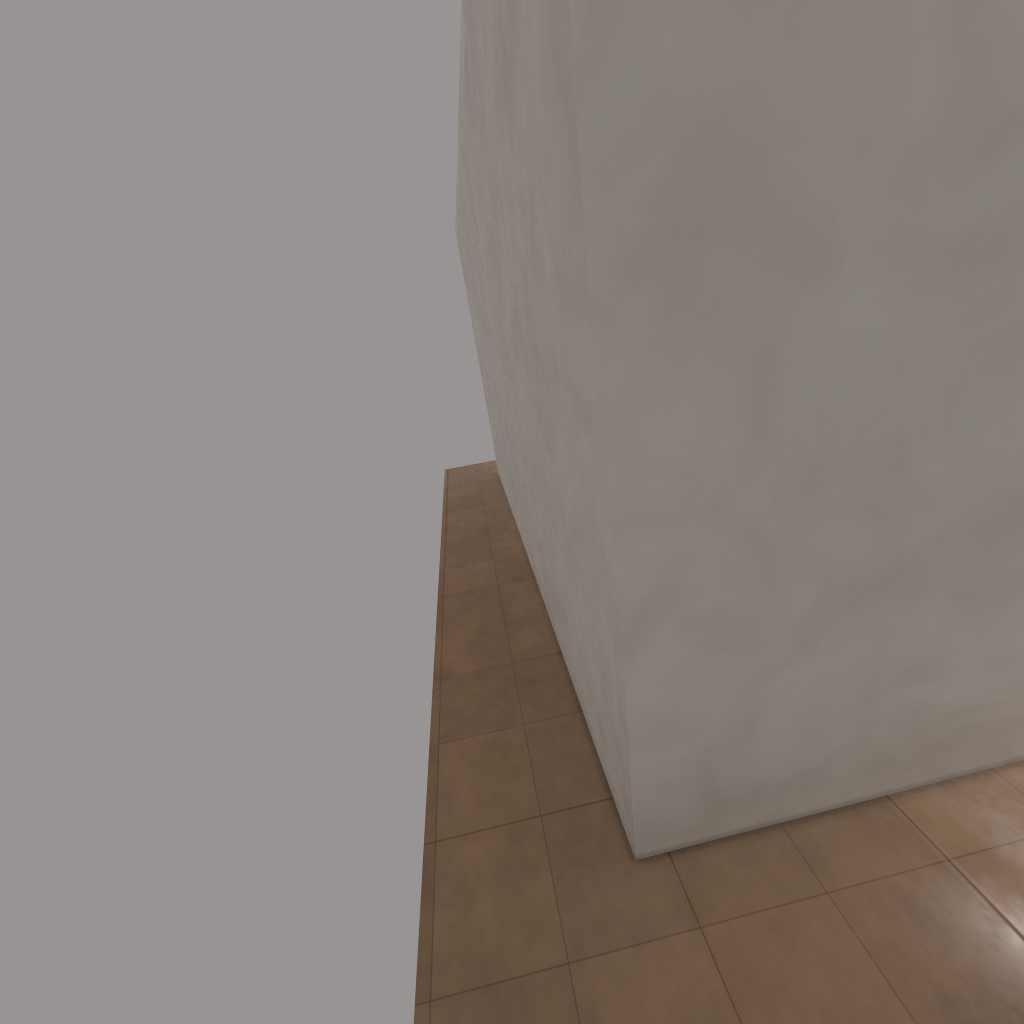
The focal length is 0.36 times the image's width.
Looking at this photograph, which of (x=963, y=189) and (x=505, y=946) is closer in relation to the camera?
(x=963, y=189)

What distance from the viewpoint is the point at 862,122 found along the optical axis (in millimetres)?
724

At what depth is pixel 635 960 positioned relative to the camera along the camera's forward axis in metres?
1.30

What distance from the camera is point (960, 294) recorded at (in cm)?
86.9

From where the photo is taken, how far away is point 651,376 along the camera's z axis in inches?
33.34

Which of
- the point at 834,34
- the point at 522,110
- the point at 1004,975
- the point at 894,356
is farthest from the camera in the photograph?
the point at 1004,975

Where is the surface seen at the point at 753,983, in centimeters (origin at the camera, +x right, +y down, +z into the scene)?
(72.3, 141.2, 122.1)

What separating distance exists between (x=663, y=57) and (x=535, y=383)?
3.363 ft

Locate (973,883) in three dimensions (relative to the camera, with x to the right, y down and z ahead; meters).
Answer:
(1.519, 1.223, 1.342)

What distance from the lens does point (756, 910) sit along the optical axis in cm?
136.3

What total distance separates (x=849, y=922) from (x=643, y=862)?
62.9 centimetres

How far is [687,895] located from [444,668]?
1.61 m

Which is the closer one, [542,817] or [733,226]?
[733,226]

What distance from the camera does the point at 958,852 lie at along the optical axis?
141.7 centimetres

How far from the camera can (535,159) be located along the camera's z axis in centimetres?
103.4

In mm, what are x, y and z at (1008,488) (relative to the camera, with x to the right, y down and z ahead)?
(1329, -63, 1091)

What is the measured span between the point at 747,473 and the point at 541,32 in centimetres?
101.6

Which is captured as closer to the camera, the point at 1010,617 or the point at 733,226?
the point at 733,226

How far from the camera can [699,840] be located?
1.55 meters

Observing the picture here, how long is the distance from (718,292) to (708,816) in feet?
5.65

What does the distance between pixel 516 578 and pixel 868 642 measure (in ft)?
7.92

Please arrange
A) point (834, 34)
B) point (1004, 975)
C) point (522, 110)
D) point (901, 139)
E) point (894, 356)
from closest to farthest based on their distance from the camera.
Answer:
point (834, 34) → point (901, 139) → point (894, 356) → point (522, 110) → point (1004, 975)

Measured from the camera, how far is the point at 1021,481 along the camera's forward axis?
1.09 meters
